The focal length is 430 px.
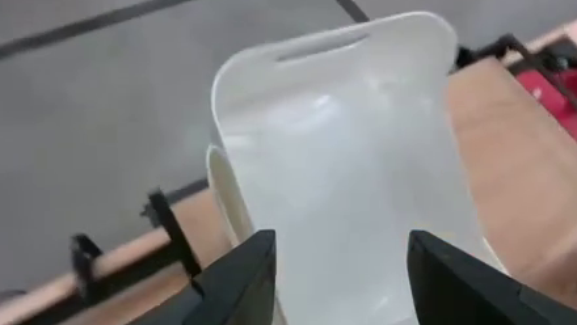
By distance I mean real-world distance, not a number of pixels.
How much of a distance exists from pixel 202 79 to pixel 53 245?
2.651 feet

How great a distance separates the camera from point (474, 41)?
201.5 centimetres

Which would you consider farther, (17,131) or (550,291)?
(17,131)

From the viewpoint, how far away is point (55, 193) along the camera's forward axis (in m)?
1.424

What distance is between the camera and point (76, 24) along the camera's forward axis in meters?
1.803

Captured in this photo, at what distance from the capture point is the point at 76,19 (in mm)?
1811

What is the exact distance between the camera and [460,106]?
44.2cm

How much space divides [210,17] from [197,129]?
588 mm

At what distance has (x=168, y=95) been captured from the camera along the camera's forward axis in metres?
1.675

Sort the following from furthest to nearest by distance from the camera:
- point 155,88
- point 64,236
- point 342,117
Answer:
point 155,88 → point 64,236 → point 342,117

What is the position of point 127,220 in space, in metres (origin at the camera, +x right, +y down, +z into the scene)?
(-0.524, 0.192, 1.408)

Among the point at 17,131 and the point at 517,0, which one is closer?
the point at 17,131

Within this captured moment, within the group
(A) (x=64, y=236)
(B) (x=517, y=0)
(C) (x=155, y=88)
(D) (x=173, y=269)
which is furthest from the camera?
(B) (x=517, y=0)

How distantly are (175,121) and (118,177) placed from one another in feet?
0.966

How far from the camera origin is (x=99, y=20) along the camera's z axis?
5.998 ft

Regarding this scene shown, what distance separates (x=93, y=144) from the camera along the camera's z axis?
153.0 centimetres

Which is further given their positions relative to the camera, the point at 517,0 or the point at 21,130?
the point at 517,0

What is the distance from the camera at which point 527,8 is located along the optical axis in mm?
2185

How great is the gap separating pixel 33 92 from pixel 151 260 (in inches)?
56.58

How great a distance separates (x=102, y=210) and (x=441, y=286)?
1485 mm

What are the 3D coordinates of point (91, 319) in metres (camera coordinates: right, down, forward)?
(-0.202, 0.161, 0.438)

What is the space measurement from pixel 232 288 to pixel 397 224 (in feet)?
0.809

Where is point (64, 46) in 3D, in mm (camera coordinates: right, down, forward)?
(-883, -458, 1732)
